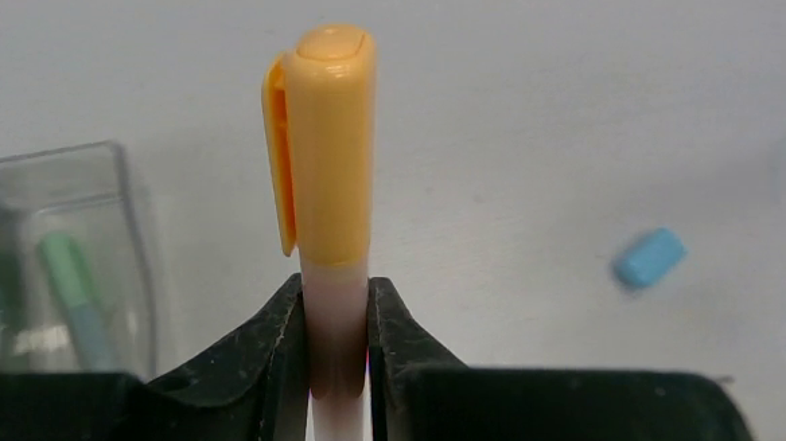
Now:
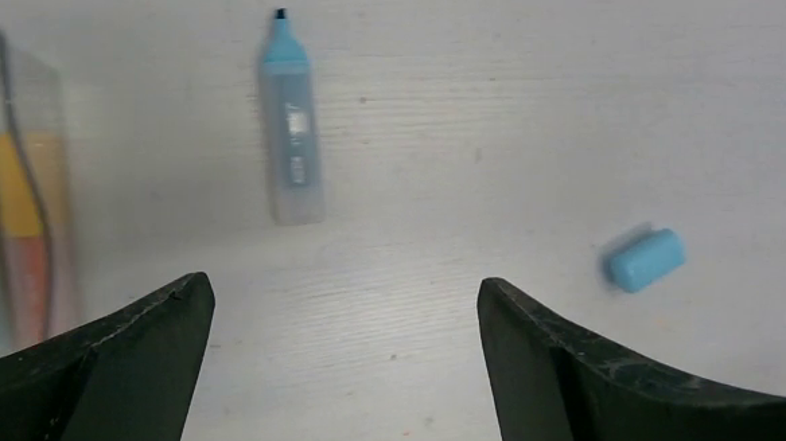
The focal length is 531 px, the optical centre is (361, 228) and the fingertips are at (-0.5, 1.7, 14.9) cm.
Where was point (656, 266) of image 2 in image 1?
[660, 261]
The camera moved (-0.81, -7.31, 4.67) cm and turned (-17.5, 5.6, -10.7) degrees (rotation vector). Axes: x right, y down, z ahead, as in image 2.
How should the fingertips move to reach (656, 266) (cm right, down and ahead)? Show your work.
Same point in image 1: (660, 261)
Lens distortion: small
With the camera's turn undone = (660, 261) rotated by (17.5, -5.6, 10.7) degrees = (602, 149)
Parallax in y = 149 − 266 = -117 px
Pixels from centre = 149 − 228 = -79 px
Depth = (focal length × move down − pixels from centre × move ahead) ÷ parallax = (531 × (-7.31) − (-79) × 4.67) ÷ (-117) = (-3881.61 − (-368.93)) ÷ (-117) = -3512.68 ÷ (-117) = 30.0 cm
Right of the camera ≈ 16.9 cm
Down from the camera ≈ 2.2 cm
Offset = (right, down, depth) − fingertips = (16.9, 2.2, 30.0) − (-0.5, 1.7, 14.9) = (17.4, 0.5, 15.1) cm
Between the fingers? no
